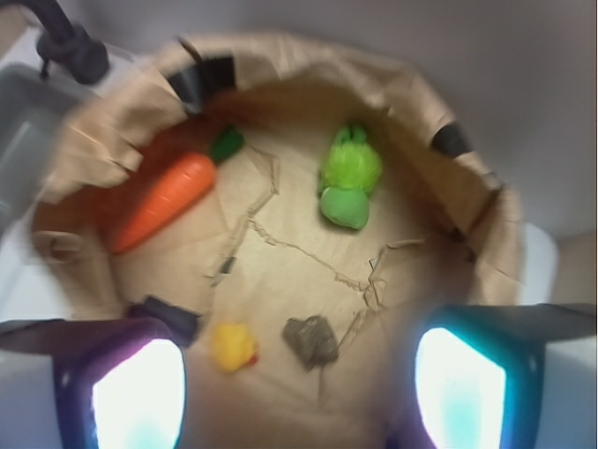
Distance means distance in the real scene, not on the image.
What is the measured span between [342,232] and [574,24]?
0.595 feet

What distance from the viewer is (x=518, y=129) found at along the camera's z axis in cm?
18.7

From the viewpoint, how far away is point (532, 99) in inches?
6.53

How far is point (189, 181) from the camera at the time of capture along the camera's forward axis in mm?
228

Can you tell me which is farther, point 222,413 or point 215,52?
point 222,413

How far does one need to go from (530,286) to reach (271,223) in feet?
0.713

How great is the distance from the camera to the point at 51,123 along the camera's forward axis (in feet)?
1.146

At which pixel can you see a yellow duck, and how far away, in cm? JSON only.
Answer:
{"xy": [234, 347], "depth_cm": 19.9}

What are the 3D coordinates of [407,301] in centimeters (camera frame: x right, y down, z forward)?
(9.2, 5.4, 22.8)

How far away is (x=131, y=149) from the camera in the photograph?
17.1cm

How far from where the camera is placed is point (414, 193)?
0.779 feet

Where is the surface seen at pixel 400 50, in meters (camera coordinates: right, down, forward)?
(0.071, -0.109, 0.182)

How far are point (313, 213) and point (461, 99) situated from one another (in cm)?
12.7

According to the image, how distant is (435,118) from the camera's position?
16.9 centimetres

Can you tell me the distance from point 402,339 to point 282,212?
0.130 metres

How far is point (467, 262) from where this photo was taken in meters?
0.215

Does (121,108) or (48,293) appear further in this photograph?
(48,293)
